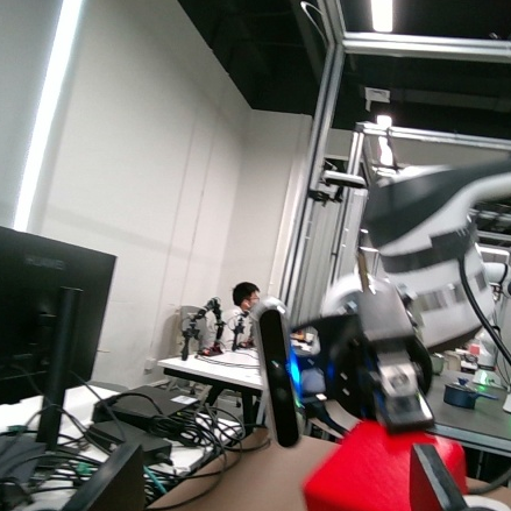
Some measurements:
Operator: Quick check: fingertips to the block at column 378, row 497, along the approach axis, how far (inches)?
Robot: 1.9 inches more.
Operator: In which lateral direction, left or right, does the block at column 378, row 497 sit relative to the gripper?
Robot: Looks like right.
